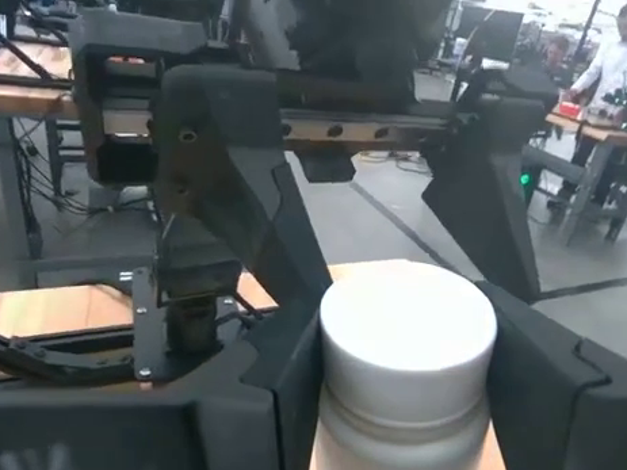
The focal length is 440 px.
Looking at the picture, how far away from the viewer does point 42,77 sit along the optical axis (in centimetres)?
151.8

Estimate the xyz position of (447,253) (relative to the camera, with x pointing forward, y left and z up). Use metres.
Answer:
(2.663, -0.838, -0.117)

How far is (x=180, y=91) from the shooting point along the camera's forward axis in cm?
12.6

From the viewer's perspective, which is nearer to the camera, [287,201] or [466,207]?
[287,201]

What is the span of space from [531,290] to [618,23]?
382.5 cm

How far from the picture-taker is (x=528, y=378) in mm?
70

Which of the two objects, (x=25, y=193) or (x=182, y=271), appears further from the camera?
(x=25, y=193)

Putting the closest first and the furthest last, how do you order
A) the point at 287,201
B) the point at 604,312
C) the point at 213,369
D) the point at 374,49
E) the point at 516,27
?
the point at 213,369 < the point at 287,201 < the point at 374,49 < the point at 604,312 < the point at 516,27

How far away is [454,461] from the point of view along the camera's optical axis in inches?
3.30

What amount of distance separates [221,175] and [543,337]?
0.10 metres

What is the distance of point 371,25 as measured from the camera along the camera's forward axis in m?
0.16

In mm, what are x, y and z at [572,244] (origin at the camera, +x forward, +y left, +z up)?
(2954, -1844, -67)

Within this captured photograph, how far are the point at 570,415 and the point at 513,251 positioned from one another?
104mm

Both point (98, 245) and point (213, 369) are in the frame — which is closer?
point (213, 369)

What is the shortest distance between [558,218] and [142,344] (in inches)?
134.24

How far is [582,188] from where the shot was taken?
2.83 meters

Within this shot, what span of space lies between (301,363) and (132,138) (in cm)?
11.7

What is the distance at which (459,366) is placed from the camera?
0.08 metres

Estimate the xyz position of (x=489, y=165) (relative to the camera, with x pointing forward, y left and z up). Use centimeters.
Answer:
(16.8, -7.0, 2.7)

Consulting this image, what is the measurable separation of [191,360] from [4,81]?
148.4 centimetres

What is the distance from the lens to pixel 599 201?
9.869ft

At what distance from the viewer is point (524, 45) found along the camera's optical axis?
364.7 cm

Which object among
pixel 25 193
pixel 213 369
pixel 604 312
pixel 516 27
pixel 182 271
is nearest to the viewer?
pixel 213 369
